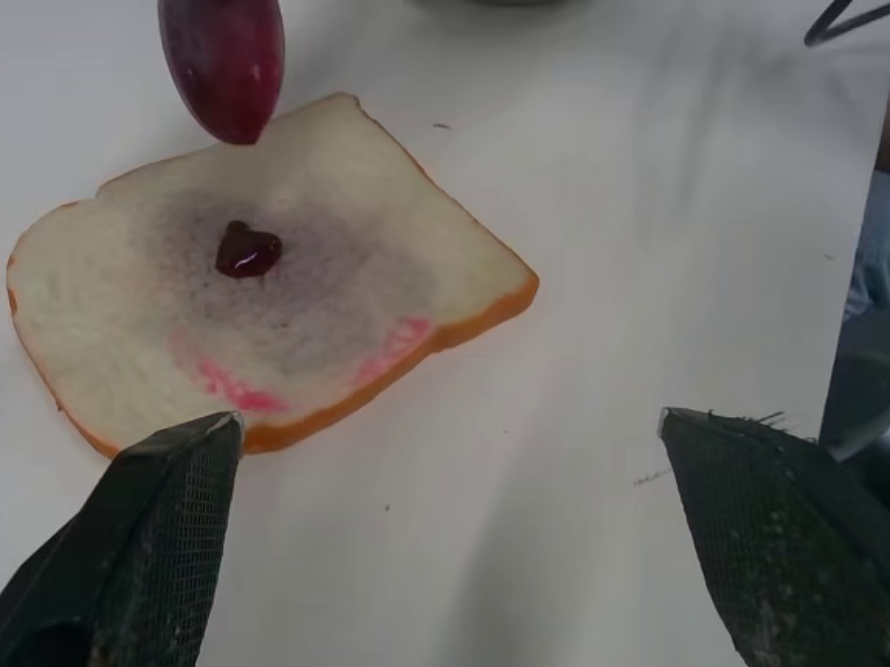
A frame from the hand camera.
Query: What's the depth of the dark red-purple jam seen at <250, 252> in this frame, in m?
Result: 0.176
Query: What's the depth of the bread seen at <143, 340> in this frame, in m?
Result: 0.158
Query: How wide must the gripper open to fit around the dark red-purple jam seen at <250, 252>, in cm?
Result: 1.7
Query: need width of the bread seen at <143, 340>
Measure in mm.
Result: 128
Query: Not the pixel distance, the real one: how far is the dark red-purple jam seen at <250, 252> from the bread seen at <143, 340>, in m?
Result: 0.040
